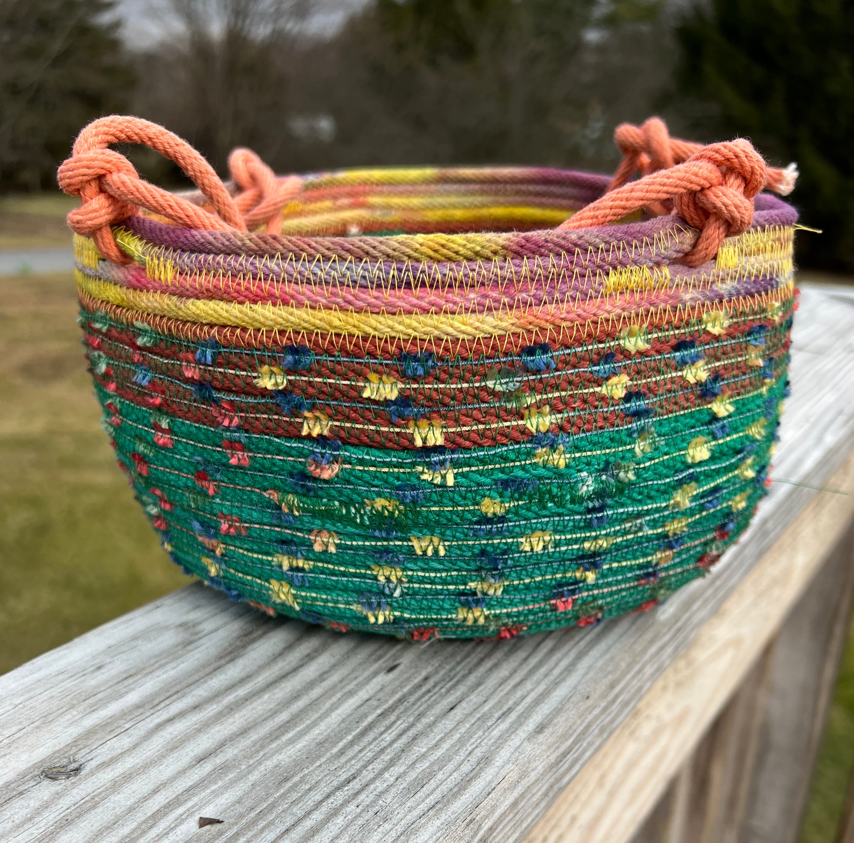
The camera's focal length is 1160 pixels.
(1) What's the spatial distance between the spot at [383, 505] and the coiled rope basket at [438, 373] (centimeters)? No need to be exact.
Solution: 4 centimeters
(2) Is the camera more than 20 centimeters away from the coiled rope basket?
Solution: Yes
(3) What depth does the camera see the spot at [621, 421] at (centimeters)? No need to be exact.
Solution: 29 centimeters
